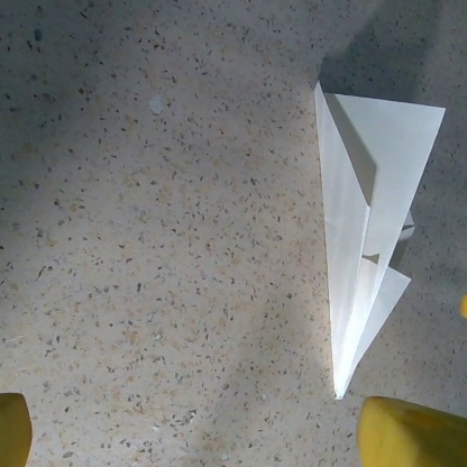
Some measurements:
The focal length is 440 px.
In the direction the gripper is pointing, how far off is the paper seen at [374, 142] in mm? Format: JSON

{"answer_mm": 261}

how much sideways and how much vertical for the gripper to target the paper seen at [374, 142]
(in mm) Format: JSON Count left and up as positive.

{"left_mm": -133, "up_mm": 4}

